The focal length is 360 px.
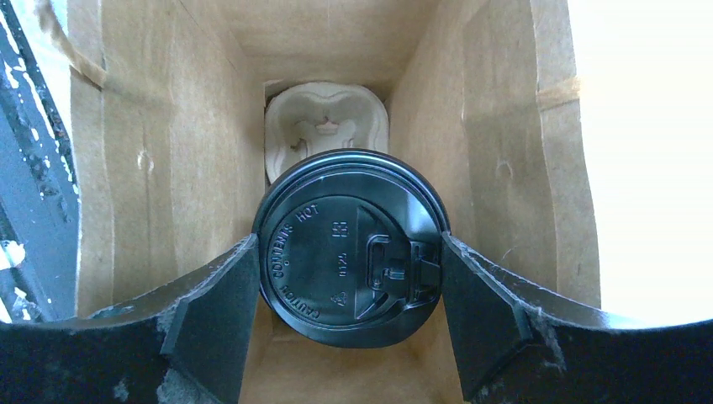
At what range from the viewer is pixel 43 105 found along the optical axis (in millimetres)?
244

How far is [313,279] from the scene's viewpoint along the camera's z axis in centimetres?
14.4

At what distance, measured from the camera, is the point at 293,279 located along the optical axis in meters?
0.144

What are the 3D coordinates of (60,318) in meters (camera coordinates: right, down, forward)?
(-0.202, 0.079, 0.247)

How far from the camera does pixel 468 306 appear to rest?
110 millimetres

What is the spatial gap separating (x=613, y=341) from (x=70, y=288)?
12.26 inches

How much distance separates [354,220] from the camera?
0.463 ft

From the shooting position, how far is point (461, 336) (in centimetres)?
11.7

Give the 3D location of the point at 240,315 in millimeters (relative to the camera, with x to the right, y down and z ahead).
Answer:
(-37, 36, 116)

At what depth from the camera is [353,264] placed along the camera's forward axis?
14.4 cm

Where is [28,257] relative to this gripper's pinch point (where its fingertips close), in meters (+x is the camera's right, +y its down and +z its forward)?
(-0.214, 0.019, 0.088)

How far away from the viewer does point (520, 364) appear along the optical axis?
76 mm

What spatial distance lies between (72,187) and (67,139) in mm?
34

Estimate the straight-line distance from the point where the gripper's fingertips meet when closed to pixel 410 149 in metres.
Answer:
0.115

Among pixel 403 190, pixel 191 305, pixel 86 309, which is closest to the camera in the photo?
pixel 191 305

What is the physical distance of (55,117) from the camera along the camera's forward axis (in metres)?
0.249

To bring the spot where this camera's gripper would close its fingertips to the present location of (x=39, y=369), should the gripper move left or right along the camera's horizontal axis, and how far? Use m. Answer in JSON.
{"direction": "left", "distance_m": 0.040}

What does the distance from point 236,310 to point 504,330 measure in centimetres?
7.6

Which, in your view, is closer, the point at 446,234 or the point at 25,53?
the point at 446,234

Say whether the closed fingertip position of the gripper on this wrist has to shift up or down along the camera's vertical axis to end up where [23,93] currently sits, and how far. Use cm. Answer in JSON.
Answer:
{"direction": "up", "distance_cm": 8.9}

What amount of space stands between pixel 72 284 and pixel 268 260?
20.0cm

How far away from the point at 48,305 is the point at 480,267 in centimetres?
28.4

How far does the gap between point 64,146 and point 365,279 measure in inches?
9.58

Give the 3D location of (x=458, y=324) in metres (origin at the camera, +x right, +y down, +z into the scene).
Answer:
(0.034, 0.040, 0.120)

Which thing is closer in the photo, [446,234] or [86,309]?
[86,309]

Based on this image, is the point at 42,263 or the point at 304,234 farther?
the point at 42,263

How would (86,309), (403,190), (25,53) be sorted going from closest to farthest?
1. (86,309)
2. (403,190)
3. (25,53)
